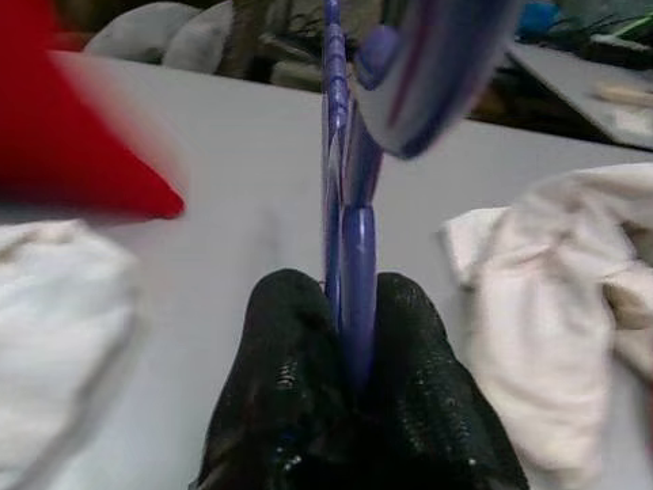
What distance is pixel (277, 397) from the camera at? Roughly is fine. Answer: Approximately 60 mm.
Kindly provide the distance between pixel (114, 197) and pixel (148, 414). Roughly is fine. Answer: About 155 mm.
Which is nearer in depth, pixel (524, 386) or pixel (456, 250)? Answer: Pixel (524, 386) is closer to the camera.
I'd like the distance from the camera to pixel (148, 414). Roughly is fine. Answer: 205 mm, roughly.
